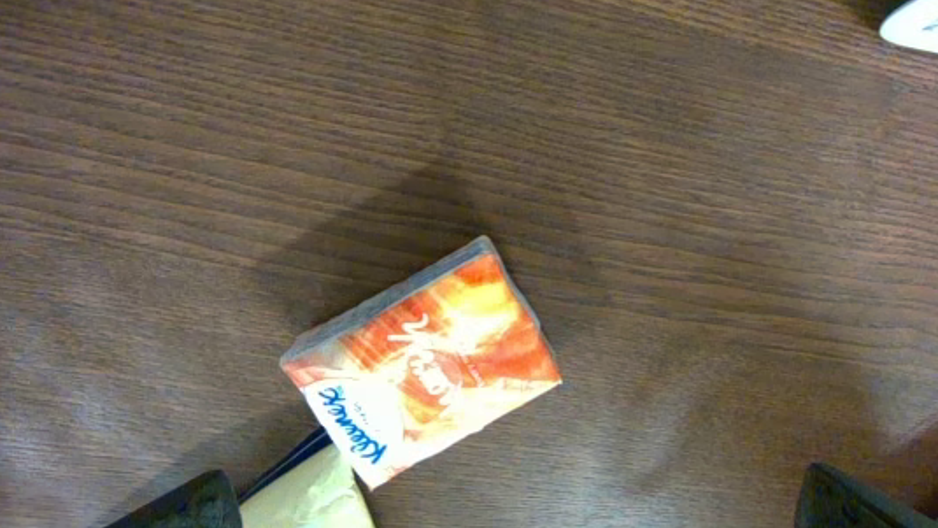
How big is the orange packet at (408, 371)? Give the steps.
Physical size ≈ 7.3 cm
Opposite edges: (319, 422), (526, 306)
Size in the image = √((526 − 319)² + (422 − 306)²) = 237 px
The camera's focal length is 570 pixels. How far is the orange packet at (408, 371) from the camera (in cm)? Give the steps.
Distance from the camera = focal length × physical size ÷ size in the image = 570 × 7.3 ÷ 237 = 17.6 cm
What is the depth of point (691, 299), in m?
0.211
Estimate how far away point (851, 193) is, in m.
0.209
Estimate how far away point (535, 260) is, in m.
0.202
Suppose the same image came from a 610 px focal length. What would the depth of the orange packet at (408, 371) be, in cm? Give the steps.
Distance from the camera = focal length × physical size ÷ size in the image = 610 × 7.3 ÷ 237 = 18.8 cm
